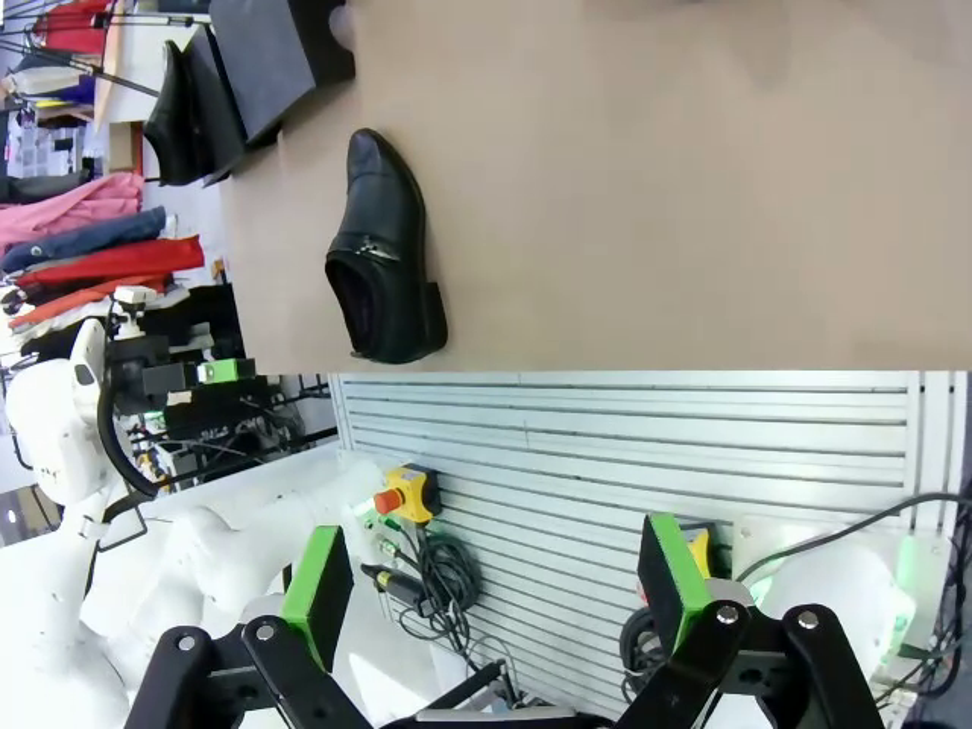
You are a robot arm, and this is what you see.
In reality, the black shoe near x=375, y=257 is 4.1 inches wide.
By my estimate, the black shoe near x=375, y=257 is 21.1 inches from the camera.
